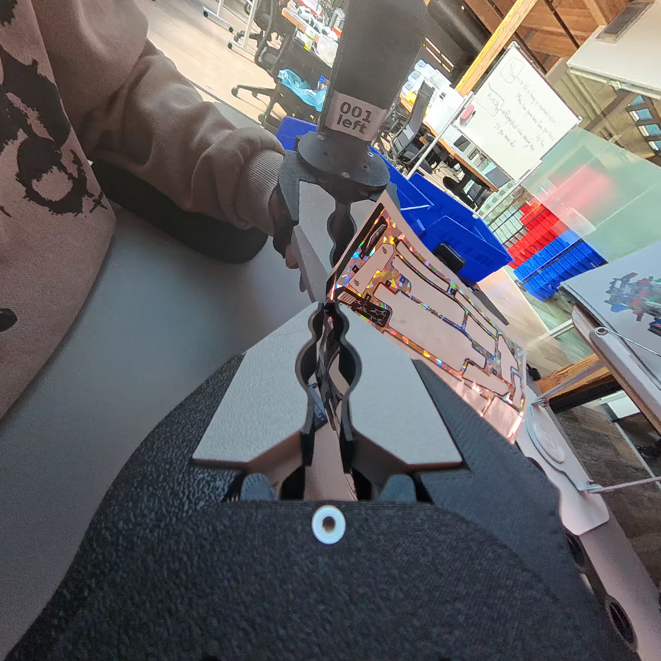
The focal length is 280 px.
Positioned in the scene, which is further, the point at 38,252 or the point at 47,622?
the point at 38,252

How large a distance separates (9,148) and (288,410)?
0.237 meters

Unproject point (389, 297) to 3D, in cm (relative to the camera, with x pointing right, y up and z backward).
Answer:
(3.3, 1.9, -15.5)

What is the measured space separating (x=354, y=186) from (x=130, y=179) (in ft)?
0.828

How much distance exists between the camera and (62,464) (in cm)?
15.6

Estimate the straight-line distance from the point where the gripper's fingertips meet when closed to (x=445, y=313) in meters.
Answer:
0.075

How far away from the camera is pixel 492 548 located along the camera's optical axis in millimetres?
47

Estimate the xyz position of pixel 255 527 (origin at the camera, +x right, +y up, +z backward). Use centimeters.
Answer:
(-1.3, -3.5, -4.9)

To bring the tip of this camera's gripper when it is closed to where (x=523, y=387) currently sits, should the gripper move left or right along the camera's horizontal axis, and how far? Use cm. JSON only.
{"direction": "right", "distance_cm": 13.4}

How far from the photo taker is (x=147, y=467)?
6.2 cm

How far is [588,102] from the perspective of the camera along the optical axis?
4.193m

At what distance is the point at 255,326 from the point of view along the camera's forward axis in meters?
0.286

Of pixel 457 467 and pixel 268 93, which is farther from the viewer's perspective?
pixel 268 93

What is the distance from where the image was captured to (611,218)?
11.253ft

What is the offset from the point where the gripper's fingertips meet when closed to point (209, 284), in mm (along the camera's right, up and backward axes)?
(-125, 33, -134)

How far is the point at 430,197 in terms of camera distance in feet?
2.543

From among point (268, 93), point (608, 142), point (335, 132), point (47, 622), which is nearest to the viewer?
point (47, 622)

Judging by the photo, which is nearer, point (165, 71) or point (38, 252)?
point (38, 252)

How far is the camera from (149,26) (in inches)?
99.41

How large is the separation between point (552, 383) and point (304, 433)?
2869 mm

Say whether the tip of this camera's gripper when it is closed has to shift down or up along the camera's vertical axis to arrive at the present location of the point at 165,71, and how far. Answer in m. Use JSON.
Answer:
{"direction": "up", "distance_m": 0.235}

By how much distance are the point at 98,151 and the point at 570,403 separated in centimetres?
232.1

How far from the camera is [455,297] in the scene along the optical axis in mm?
178

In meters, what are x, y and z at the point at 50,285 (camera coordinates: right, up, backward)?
(-0.181, 0.029, -0.180)

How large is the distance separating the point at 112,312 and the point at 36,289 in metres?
0.051

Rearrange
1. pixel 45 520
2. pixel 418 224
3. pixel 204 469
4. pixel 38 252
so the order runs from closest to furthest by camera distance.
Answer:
pixel 204 469, pixel 45 520, pixel 38 252, pixel 418 224

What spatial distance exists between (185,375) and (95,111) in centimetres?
25.5
